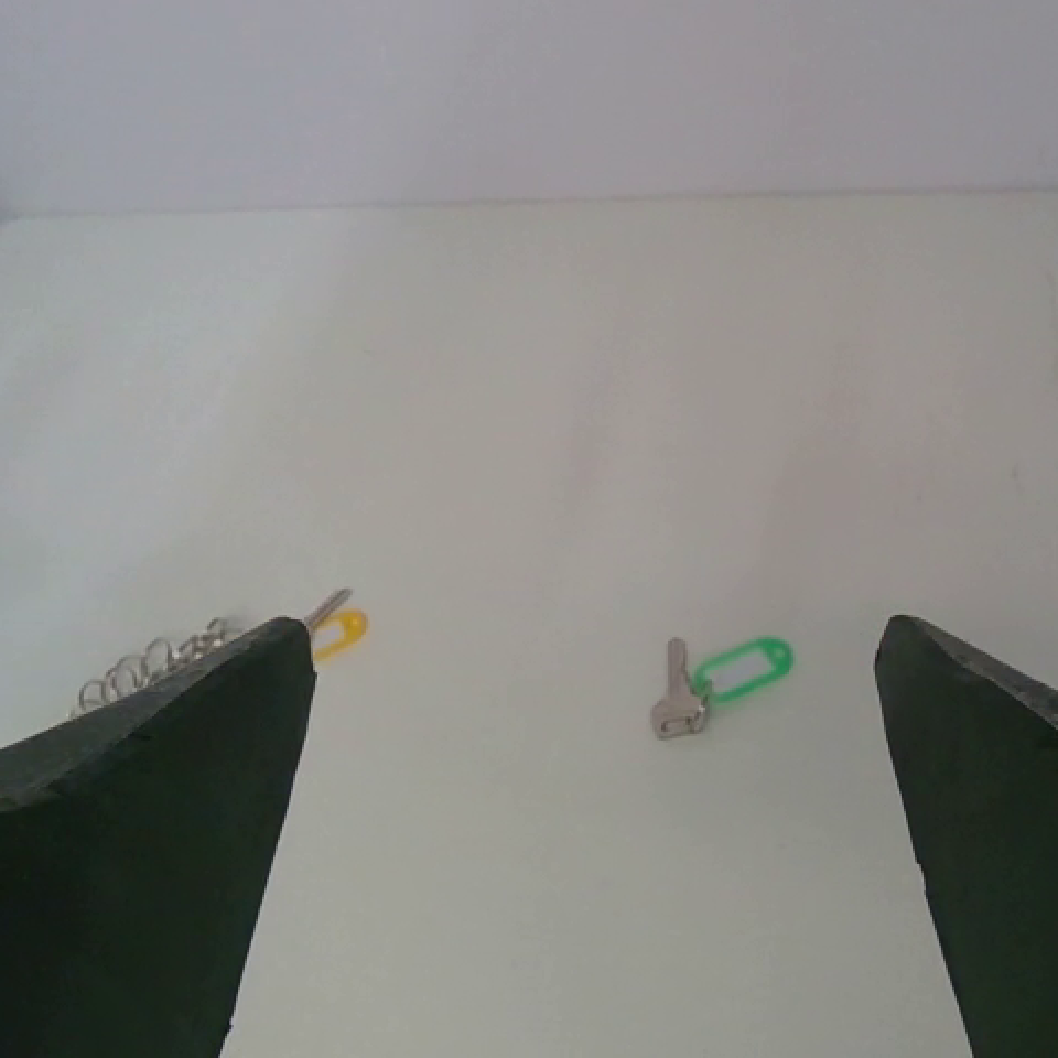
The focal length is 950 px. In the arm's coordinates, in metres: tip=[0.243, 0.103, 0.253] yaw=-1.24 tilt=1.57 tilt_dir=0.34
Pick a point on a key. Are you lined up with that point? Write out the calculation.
Key: at (682, 706)
Spot straight below the gripper: (718, 1005)
Gap right in the image ≈ -0.006 m
Gap up in the image ≈ 0.123 m
Image right, in the arm's axes = (cos(yaw), sin(yaw)) = (cos(-1.24), sin(-1.24)) = (0.325, -0.946)
Image up, in the arm's axes = (-sin(yaw), cos(yaw)) = (0.946, 0.325)
Move = gap right × image right + gap up × image up = -0.006 × (0.325, -0.946) + 0.123 × (0.946, 0.325) = (0.114, 0.046) m
Goal = tip + move = (0.243, 0.103) + (0.114, 0.046) = (0.357, 0.149) m
Length of the move = √(0.114² + 0.046²) = 0.123 m
Lined up (within 0.02 m)? 0.123 ≥ 0.02, so no
